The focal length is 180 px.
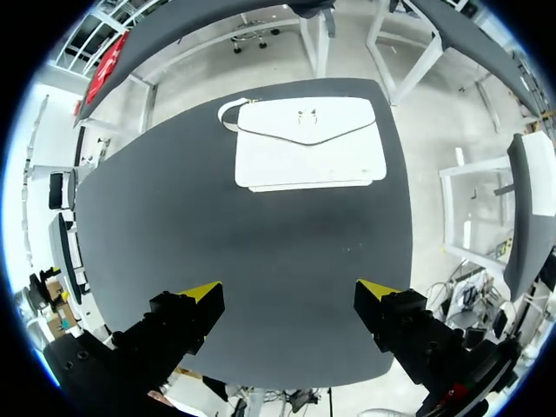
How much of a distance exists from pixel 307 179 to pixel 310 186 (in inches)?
2.50

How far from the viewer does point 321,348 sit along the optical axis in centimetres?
29.7

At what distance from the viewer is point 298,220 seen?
0.947 feet

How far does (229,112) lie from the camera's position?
29.2 cm

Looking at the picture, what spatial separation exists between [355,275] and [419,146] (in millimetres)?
1130

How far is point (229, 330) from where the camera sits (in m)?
0.318

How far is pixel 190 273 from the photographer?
319 millimetres

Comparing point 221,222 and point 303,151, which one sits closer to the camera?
point 303,151

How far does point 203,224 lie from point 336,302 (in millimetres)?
275

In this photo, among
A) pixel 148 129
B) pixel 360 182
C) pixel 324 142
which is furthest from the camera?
pixel 148 129

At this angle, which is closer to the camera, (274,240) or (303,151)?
(303,151)

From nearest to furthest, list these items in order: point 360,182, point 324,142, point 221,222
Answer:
point 324,142 → point 360,182 → point 221,222

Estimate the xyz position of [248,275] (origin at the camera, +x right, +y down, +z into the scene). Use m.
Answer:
(-0.070, 0.106, 0.304)

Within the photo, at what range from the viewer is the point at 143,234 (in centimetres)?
33.1

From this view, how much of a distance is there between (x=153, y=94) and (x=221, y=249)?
6.125ft

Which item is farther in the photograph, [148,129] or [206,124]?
[148,129]

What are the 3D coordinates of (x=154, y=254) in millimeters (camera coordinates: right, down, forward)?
(-303, 88, 329)

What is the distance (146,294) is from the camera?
0.344 meters

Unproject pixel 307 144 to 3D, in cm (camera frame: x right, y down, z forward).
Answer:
(2.4, -8.7, 21.5)

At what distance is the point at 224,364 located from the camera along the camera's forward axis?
1.082 ft

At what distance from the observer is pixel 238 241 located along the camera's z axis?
0.302m

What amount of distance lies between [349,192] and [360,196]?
19mm

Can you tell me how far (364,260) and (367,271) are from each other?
22 millimetres
